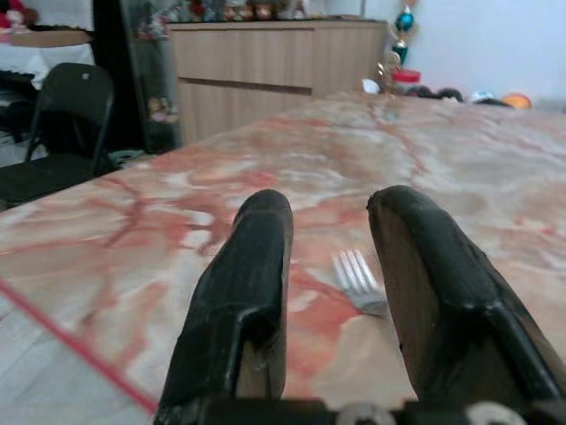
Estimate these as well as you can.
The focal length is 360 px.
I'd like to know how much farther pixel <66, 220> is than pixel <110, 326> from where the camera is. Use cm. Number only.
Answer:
11.6
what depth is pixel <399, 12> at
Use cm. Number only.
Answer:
131.4
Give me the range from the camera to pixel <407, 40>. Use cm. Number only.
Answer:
133.4
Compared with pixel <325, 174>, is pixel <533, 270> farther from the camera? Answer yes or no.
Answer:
No
